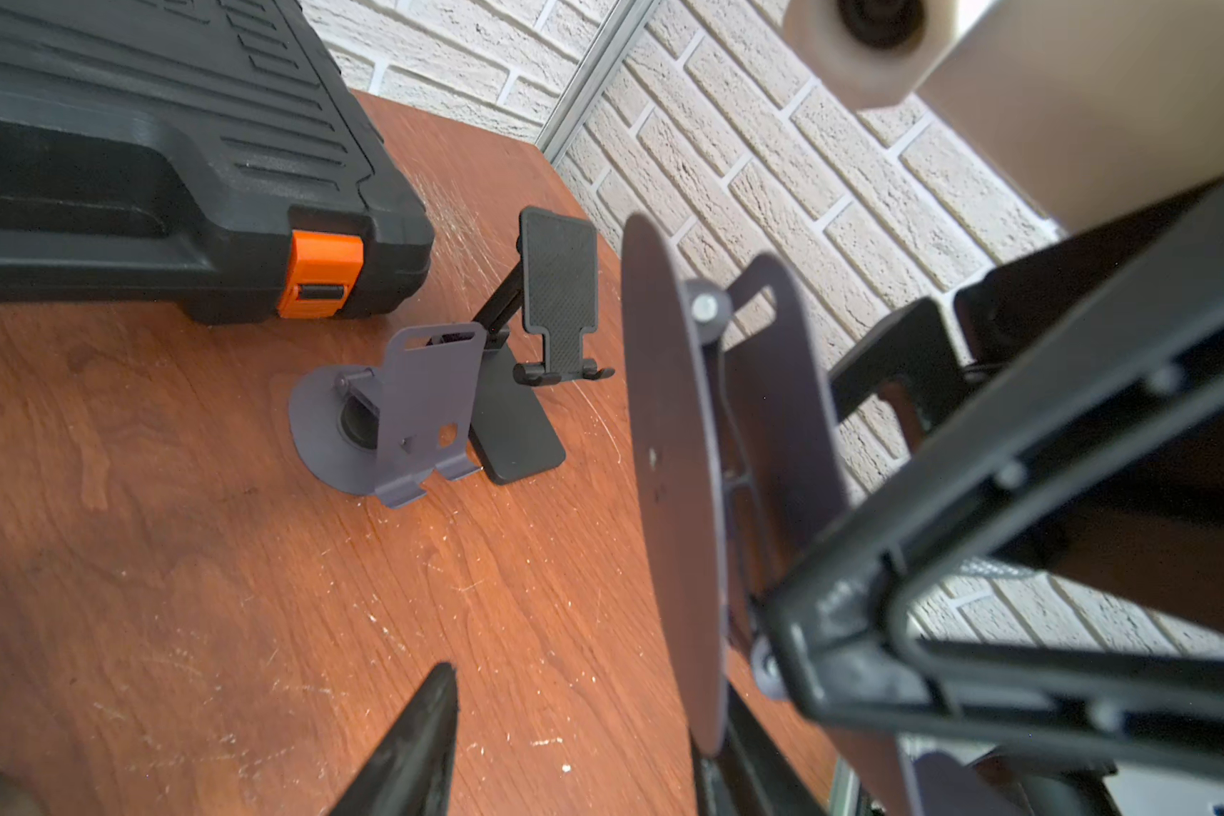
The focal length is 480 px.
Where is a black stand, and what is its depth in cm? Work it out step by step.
Pixel: (547, 288)
Edges: (539, 473), (549, 212)
Apparent size = √((549 - 539)² + (473 - 212)²) = 261 px
True size ≈ 16.2 cm
Depth = focal length · true size / apparent size = 480 · 16.2 / 261 = 29.8 cm
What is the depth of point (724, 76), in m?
0.586
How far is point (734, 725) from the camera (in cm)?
7.3
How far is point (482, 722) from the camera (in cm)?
23.0
